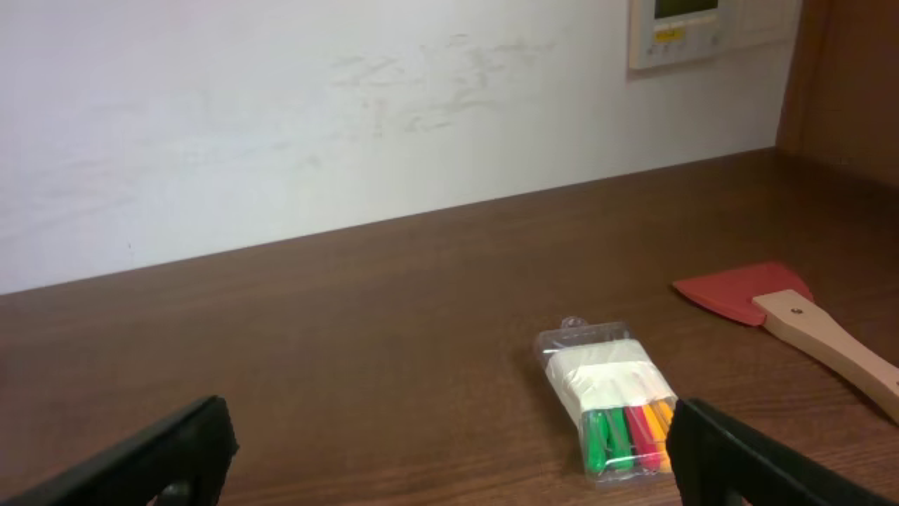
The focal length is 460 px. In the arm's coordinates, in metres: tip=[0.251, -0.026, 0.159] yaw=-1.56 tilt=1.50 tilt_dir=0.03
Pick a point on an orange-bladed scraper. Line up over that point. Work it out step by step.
Orange-bladed scraper: at (756, 294)
Spot straight below the gripper: below the picture
Error right in the picture ≈ 0.228 m
Error up in the picture ≈ 0.242 m
Picture right, in the arm's axes = (cos(yaw), sin(yaw)) = (cos(-1.56), sin(-1.56)) = (0.011, -1.000)
Picture up, in the arm's axes = (-sin(yaw), cos(yaw)) = (1.000, 0.011)
Move = error right × picture right + error up × picture up = 0.228 × (0.011, -1.000) + 0.242 × (1.000, 0.011) = (0.245, -0.225) m
Target = tip + move = (0.251, -0.026) + (0.245, -0.225) = (0.496, -0.251) m
Length of the move = √(0.245² + (-0.225)²) = 0.333 m
Lined up to begin with (within 0.02 m)? 0.333 ≥ 0.02, so no
